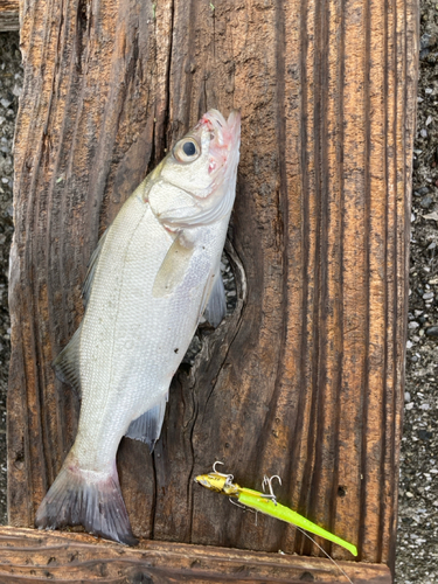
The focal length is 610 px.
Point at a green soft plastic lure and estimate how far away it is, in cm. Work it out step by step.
Pixel: (266, 503)
Edge pixels: (200, 474), (356, 548)
Size in pixels = sqrt((356 - 200)^2 + (548 - 474)^2) = 173 px
Actual size ≈ 9.5 cm
Depth = focal length * actual size / size in pixels = 610 * 9.5 / 173 = 33.5 cm
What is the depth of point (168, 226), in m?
0.34
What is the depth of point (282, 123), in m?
0.34
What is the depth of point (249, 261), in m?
0.34
